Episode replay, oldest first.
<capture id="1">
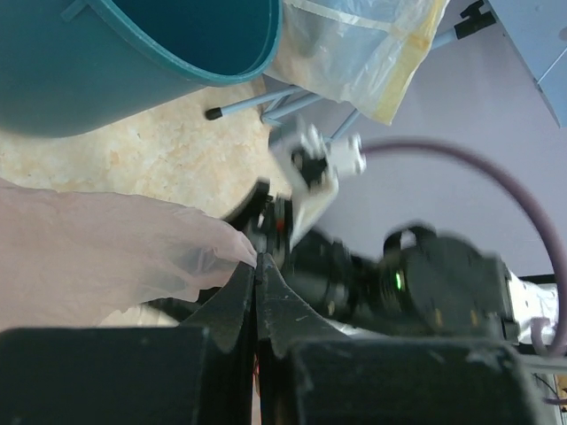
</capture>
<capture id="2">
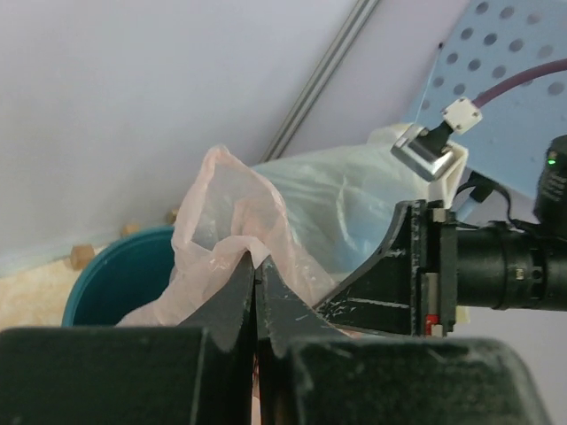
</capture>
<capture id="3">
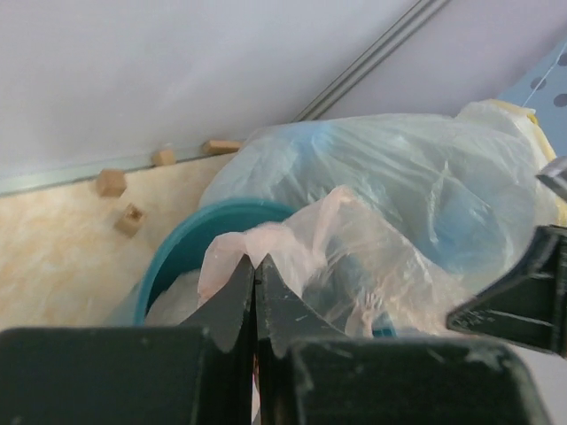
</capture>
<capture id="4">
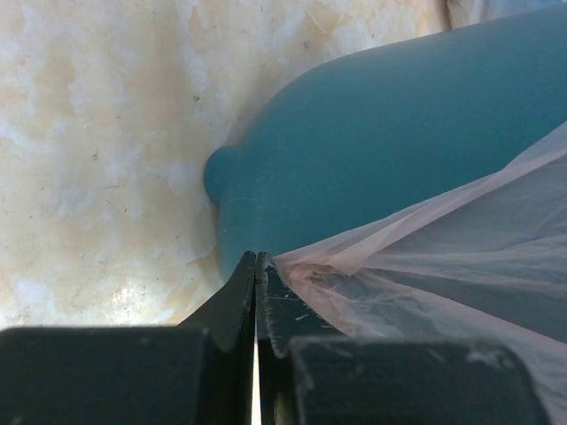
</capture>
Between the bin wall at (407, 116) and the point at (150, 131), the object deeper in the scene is the point at (150, 131).
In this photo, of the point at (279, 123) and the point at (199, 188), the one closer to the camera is the point at (279, 123).
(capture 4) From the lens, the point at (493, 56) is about 126 mm away.
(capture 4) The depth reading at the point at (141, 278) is 197 mm.
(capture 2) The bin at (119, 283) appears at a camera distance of 379 mm.
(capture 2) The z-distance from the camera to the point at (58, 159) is 507 mm.
